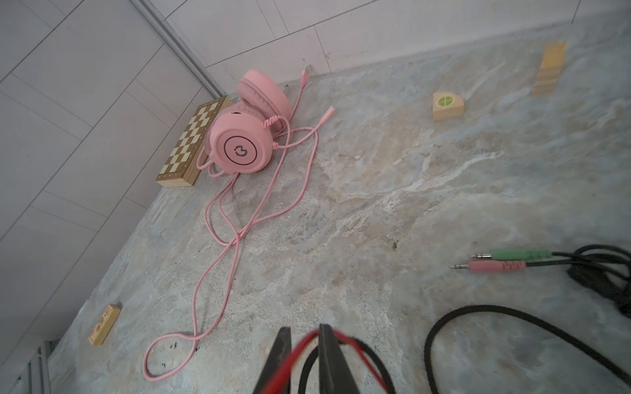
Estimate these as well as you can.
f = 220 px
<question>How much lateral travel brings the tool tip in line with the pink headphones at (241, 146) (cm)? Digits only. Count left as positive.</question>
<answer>+9.6</answer>
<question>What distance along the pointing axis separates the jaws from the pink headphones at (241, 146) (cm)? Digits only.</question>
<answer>29.6</answer>
